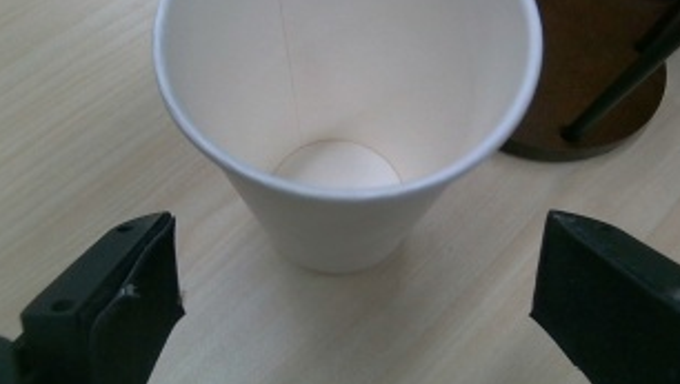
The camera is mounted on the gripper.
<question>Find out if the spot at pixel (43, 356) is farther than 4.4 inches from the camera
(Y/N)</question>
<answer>N</answer>
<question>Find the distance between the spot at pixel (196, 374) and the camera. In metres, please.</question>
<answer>roughly 0.177 metres</answer>
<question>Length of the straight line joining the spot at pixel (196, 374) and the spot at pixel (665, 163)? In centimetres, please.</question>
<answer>roughly 21.9 centimetres</answer>
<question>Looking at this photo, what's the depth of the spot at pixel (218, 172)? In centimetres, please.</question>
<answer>roughly 21.2 centimetres</answer>
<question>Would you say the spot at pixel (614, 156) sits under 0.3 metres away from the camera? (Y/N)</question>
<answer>Y</answer>
